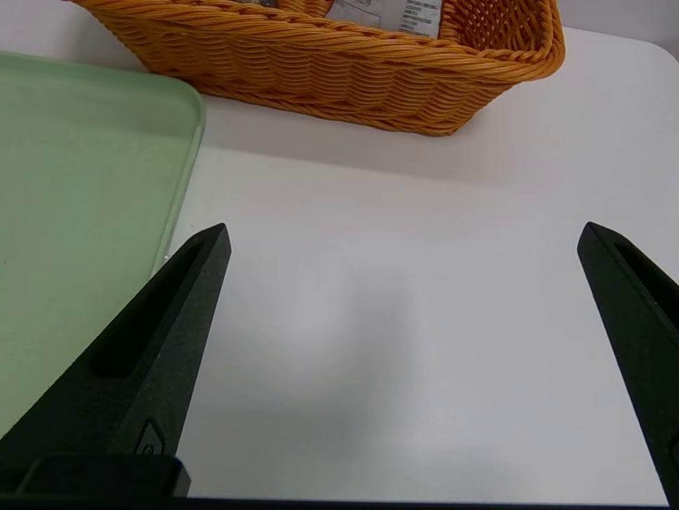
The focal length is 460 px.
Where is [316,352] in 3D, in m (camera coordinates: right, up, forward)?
(-0.012, -0.050, 0.238)

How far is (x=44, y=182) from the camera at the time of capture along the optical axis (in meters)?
0.276

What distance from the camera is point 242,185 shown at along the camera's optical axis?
0.293 metres

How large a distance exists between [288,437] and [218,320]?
0.070 m

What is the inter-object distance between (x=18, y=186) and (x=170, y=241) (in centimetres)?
9.4

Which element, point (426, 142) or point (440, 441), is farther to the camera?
point (426, 142)

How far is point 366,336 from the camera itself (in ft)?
0.807

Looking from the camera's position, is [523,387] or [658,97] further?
[658,97]

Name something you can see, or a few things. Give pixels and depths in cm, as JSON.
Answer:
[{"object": "orange basket", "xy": [330, 64], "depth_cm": 27.1}, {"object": "green tray", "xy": [13, 213], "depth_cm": 26.2}, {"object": "bare table", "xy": [402, 284], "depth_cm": 26.6}]

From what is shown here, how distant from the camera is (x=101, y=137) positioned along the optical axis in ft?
0.978

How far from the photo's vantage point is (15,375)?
0.217m

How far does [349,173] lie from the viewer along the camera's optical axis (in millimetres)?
309

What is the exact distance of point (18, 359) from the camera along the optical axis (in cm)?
22.0

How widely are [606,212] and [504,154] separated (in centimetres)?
8.3

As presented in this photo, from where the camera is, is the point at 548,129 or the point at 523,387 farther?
the point at 548,129

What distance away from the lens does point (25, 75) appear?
318 mm

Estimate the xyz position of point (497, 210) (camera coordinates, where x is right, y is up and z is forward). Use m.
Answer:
(0.107, 0.030, 0.307)

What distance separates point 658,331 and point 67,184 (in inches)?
11.71
